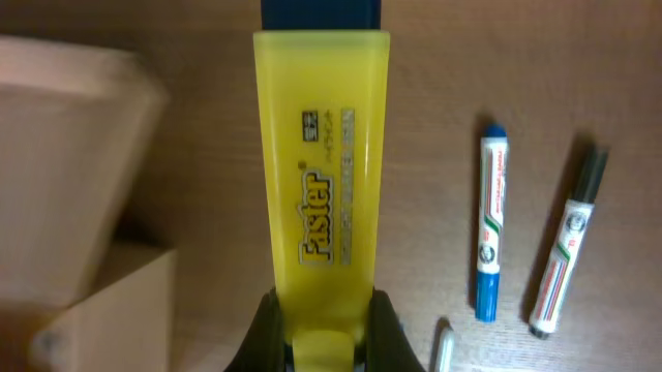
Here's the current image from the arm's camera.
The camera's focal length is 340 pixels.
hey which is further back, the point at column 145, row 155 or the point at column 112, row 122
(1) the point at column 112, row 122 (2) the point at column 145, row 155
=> (2) the point at column 145, row 155
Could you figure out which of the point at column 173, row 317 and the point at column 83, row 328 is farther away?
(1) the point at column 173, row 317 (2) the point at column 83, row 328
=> (1) the point at column 173, row 317
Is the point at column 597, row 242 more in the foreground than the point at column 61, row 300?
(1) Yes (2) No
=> (2) No
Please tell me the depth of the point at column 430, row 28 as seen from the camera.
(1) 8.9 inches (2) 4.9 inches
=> (1) 8.9 inches
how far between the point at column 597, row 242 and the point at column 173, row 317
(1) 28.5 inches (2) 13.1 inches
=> (2) 13.1 inches
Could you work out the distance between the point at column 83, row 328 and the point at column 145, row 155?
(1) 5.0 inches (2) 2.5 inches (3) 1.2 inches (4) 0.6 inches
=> (1) 5.0 inches
